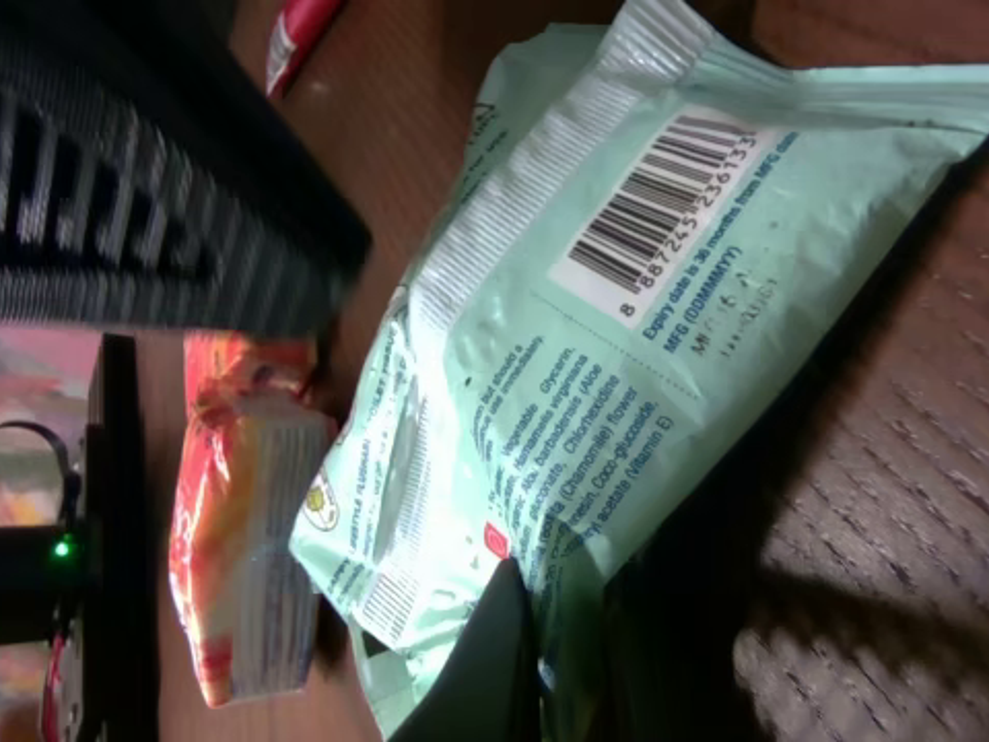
**Question:** Which vertical line of a 3x3 composition grid lies closer to the packet @ 697,184: left or right?
**Answer:** Right.

**Question:** Which thirds line would the packet @ 697,184 have to cross the centre of the frame to reach: left or right?
**Answer:** Left.

